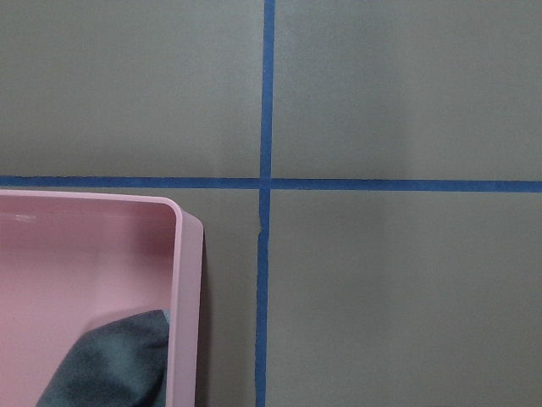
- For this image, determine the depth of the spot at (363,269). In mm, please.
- 355 mm.
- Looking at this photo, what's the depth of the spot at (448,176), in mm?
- 358 mm.
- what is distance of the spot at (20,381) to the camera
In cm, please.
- 36.0 cm.
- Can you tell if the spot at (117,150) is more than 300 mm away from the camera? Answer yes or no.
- Yes.
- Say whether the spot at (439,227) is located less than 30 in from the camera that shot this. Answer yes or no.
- Yes.
